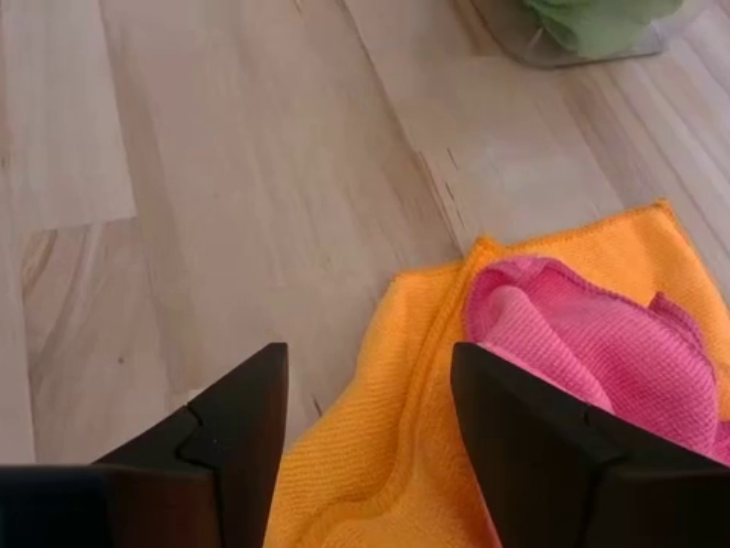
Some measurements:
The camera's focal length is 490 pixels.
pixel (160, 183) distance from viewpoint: 212 mm
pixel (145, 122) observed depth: 224 mm
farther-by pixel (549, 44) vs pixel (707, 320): 82 mm
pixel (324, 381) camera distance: 192 mm
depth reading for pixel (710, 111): 343 mm
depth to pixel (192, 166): 220 mm
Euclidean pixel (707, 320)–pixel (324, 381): 189 mm
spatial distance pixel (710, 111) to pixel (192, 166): 338 mm
